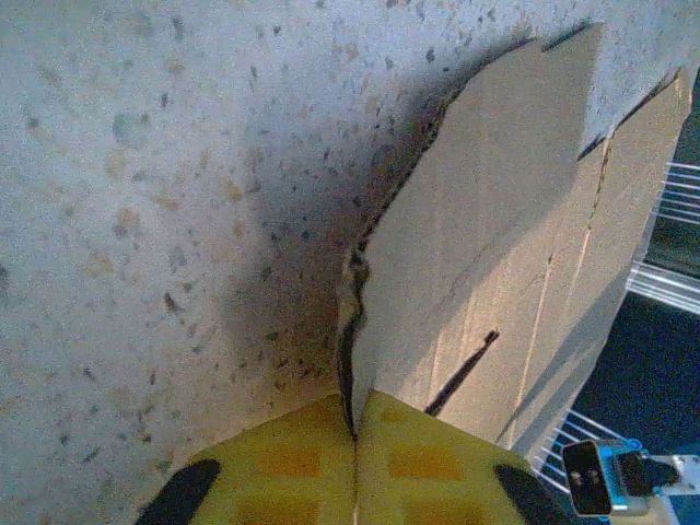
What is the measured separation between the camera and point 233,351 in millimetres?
74

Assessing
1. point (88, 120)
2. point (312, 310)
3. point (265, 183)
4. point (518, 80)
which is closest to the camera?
point (88, 120)

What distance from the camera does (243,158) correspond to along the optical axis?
6.2 centimetres

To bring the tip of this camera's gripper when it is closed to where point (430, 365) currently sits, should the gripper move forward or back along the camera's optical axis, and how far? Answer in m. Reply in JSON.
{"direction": "forward", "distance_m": 0.044}

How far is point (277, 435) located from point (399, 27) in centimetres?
7.5

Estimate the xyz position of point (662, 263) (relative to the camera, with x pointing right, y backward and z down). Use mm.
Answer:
(496, -669, 2)

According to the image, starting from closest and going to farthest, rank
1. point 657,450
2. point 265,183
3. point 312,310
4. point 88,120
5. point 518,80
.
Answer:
point 88,120, point 265,183, point 312,310, point 518,80, point 657,450

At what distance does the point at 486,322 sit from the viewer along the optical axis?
0.17 meters

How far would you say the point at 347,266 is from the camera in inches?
3.54

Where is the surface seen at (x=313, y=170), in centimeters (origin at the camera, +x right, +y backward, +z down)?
(-0.6, -7.3, -1.6)

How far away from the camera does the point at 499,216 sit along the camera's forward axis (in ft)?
0.45

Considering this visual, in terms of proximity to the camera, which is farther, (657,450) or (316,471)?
(657,450)

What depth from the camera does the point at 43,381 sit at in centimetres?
5.1

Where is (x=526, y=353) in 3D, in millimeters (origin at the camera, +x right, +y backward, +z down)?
(101, -242, 52)

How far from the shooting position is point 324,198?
0.08m

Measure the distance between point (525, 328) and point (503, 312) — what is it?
4.9 centimetres

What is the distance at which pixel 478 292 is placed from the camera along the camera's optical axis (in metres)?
0.15

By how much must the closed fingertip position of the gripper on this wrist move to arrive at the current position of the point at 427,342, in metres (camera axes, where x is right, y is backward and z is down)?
(0.022, -0.036, -0.010)

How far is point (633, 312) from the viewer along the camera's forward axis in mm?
704

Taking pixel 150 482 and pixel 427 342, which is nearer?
pixel 150 482

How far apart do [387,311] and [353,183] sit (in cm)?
3.5

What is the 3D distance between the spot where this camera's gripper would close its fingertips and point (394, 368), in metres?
0.03

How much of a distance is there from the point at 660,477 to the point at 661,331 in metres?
0.54

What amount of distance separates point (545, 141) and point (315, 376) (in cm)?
11.3

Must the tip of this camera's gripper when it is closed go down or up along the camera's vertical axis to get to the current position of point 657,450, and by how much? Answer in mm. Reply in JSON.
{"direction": "down", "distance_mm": 240}

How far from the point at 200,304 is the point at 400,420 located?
4.1 cm

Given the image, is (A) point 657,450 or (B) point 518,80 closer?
(B) point 518,80
